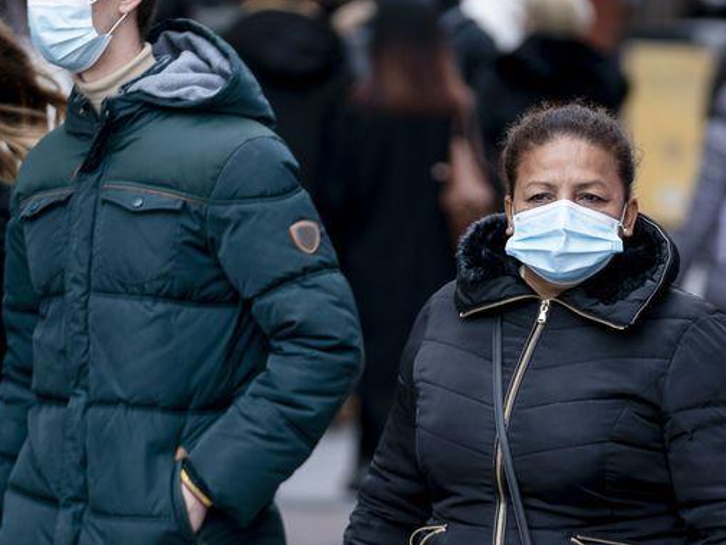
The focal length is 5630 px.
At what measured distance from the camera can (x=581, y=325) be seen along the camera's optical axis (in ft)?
26.9

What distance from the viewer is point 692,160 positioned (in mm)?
26959

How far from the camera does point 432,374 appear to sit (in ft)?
27.1

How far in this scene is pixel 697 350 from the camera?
8.09 metres

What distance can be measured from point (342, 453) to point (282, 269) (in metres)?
14.4

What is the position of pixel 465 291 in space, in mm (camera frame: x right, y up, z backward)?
(151, -28, -8304)

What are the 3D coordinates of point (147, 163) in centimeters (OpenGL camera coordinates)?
(-34, 17, -895)

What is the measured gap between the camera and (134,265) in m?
8.87

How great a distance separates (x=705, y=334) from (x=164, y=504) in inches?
42.0

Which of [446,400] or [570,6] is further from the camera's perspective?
[570,6]

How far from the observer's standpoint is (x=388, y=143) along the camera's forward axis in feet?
64.4

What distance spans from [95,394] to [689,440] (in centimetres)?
124

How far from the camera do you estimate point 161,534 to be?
8782 millimetres

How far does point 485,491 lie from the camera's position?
26.6 ft

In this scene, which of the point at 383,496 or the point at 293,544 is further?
the point at 293,544

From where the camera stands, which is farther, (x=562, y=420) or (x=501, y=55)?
(x=501, y=55)

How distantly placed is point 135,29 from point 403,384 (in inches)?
42.2

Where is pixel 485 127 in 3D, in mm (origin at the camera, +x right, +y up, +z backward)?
(438, 520, -20160)

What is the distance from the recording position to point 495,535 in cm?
805

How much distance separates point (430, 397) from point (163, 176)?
2.82ft

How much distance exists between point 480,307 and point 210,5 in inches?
1171
